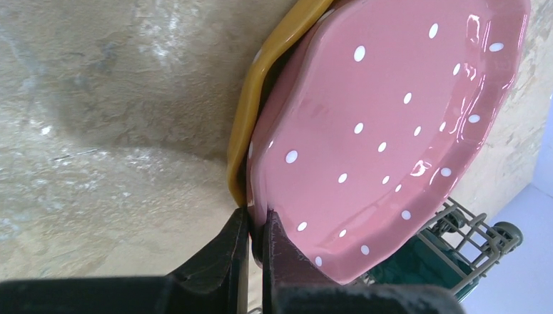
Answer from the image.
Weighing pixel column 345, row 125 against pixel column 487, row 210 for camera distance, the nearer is pixel column 345, row 125.
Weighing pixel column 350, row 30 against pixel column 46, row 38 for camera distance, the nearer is pixel column 46, row 38.
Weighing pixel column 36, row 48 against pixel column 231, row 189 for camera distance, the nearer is pixel column 36, row 48.
